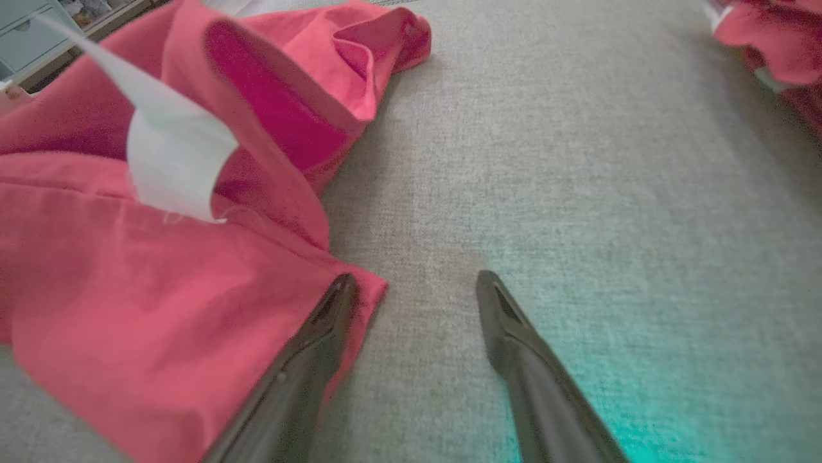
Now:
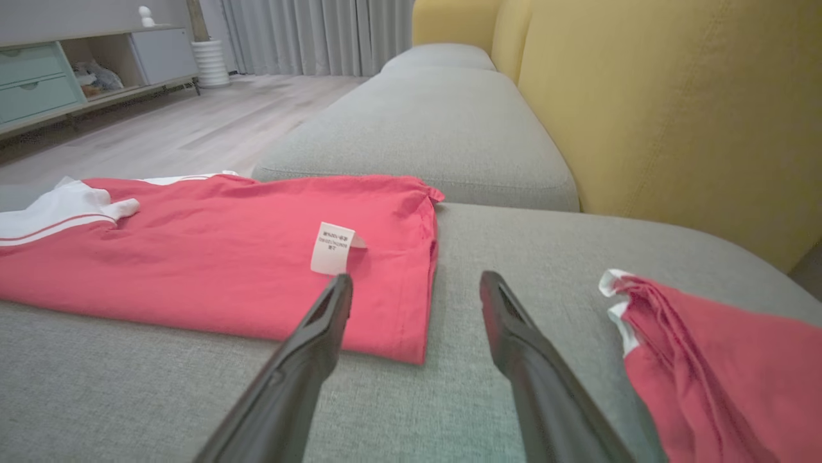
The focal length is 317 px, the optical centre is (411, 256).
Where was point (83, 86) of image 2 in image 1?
[74, 16]
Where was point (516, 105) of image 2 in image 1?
out of view
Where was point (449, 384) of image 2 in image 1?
[497, 106]
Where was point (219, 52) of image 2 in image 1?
out of view
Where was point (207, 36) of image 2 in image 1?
out of view
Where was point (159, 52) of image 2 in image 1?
out of view
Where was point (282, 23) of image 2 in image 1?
out of view
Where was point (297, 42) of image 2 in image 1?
out of view
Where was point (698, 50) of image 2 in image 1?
out of view
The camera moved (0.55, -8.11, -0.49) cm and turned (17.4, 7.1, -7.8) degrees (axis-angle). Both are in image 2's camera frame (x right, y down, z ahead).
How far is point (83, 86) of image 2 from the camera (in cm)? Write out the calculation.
Same point in image 1: (74, 16)
Lens distortion: too large to triangulate
Depth by eye: about 181.0 cm
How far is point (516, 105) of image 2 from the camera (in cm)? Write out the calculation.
Same point in image 1: out of view, so can't triangulate
Depth by eye: about 77.9 cm
